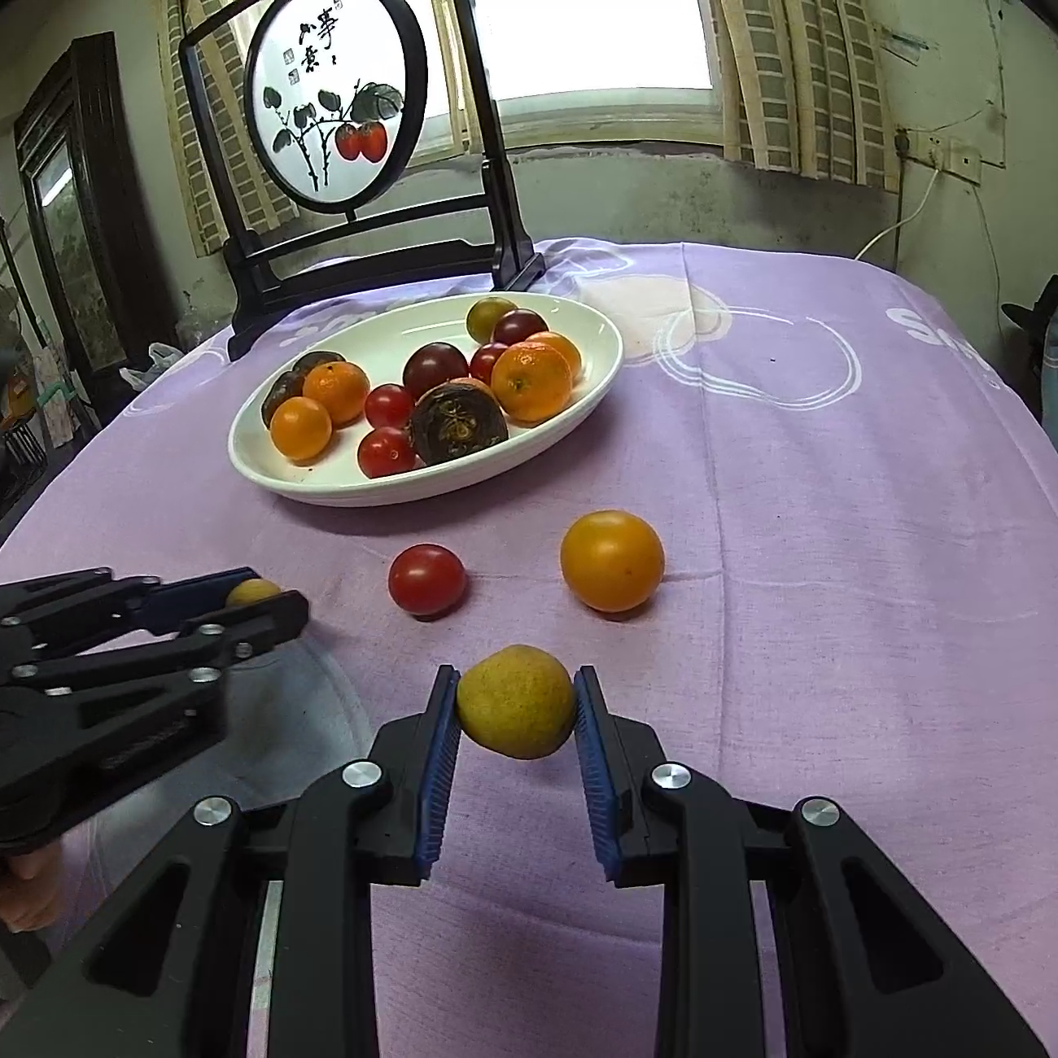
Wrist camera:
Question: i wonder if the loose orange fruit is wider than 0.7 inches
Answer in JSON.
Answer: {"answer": true}

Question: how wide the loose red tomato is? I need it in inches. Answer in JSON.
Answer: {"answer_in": 1.2}

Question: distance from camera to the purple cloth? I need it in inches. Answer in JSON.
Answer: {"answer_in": 6.3}

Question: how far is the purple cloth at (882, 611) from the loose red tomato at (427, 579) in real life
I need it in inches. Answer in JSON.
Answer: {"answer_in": 7.2}

